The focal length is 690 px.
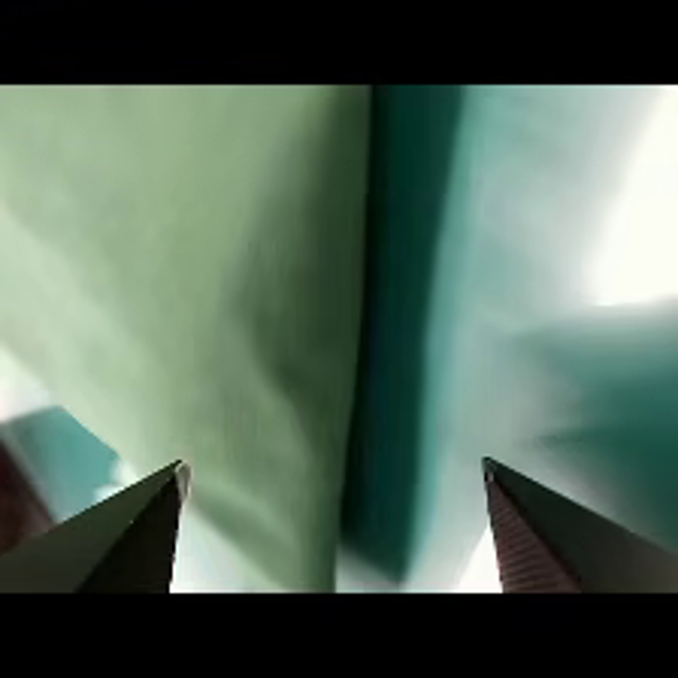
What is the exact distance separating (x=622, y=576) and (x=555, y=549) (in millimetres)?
19

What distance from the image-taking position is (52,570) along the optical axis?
10.9 cm

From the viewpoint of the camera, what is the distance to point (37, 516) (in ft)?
1.901

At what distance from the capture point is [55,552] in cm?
11.5

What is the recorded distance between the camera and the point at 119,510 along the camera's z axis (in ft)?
0.442

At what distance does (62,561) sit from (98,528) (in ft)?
0.045

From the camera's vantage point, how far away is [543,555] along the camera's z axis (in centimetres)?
13.8

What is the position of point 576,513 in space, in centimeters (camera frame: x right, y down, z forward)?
(5.6, 2.7, 13.7)

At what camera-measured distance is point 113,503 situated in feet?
0.453

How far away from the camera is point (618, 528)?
0.131 m

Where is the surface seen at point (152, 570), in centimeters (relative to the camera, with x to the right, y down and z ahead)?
(-3.0, 4.1, 14.5)

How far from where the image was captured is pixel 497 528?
0.166 m

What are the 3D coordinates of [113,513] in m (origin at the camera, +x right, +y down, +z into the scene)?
(-0.035, 0.026, 0.133)

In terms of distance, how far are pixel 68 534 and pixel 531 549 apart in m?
0.091

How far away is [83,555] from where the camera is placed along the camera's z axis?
0.115 meters
